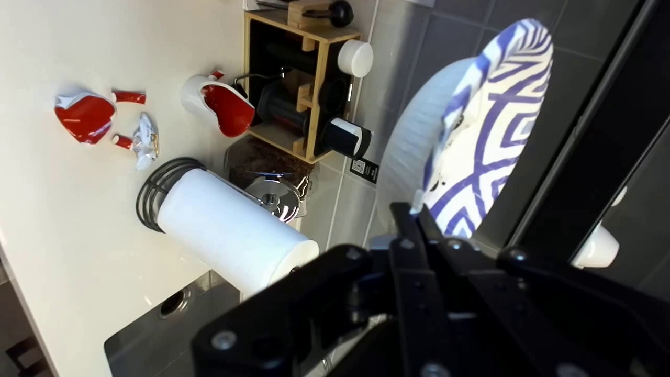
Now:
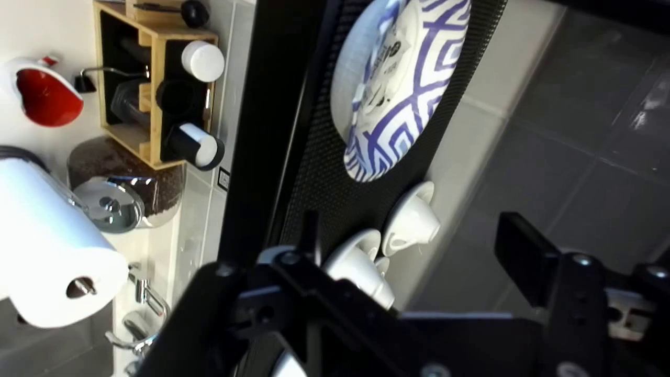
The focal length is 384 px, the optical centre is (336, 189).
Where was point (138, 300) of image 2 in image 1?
hidden
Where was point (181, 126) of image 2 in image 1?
[332, 122]
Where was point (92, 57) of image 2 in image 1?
[241, 65]
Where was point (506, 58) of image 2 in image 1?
out of view
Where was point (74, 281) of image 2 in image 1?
[292, 271]
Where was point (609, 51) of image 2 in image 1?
out of view
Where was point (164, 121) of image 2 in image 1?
[320, 118]
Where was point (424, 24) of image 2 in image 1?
out of view
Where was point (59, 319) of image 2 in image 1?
hidden
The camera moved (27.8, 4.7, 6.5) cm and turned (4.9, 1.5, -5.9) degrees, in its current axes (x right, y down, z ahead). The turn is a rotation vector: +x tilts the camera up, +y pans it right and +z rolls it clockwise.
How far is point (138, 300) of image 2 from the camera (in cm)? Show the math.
Same point in image 1: hidden, so can't triangulate
Depth by eye ≈ 107.7 cm
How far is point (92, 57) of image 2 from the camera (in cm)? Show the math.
Same point in image 1: (241, 65)
Lens distortion: small
Without the rotation = (241, 65) rotated by (-4.9, -1.5, 5.9) degrees = (244, 90)
Disparity in x = 244 - 92 = 152 px
Pixels from centre = 244 - 336 = -92 px
Depth = (focal length * move right - pixels from centre * move ahead) / disparity = (384 * 27.8 - (-92) * 6.5) / 152 = (10675.2 - (-598)) / 152 = 11273.2 / 152 = 74.2 cm
